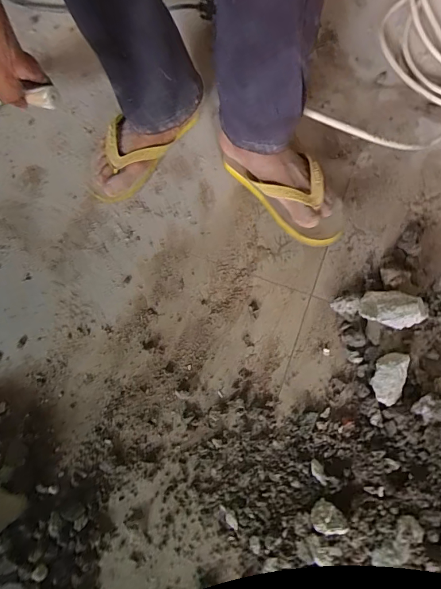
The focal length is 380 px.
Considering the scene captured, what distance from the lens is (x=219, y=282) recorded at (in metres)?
0.563

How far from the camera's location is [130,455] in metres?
0.494

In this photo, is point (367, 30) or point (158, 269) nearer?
point (158, 269)

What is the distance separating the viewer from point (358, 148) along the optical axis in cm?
62.0

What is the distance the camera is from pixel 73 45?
72.9cm

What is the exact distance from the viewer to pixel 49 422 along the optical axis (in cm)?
50.5

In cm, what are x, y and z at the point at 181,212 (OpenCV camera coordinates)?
(-6.2, -12.9, 59.7)

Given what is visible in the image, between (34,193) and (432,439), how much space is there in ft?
2.210

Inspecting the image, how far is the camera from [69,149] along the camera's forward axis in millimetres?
636

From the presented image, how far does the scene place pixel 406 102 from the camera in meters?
0.641

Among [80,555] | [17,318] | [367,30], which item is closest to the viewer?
[80,555]

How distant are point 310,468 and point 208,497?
0.439 ft

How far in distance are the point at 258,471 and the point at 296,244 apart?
1.054 ft

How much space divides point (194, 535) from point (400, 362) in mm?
339

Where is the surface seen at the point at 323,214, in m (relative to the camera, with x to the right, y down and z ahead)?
(0.145, -0.112, 0.534)

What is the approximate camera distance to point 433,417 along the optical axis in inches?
18.39

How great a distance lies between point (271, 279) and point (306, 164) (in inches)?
6.92

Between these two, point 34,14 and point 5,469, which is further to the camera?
point 34,14

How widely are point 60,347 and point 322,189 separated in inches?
17.11

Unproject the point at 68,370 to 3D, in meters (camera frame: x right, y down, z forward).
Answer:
(-0.212, 0.105, 0.526)

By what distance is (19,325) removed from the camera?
1.780 feet

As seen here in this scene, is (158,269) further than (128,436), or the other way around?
(158,269)

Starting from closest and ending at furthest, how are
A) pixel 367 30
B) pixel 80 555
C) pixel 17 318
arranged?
pixel 80 555 < pixel 17 318 < pixel 367 30
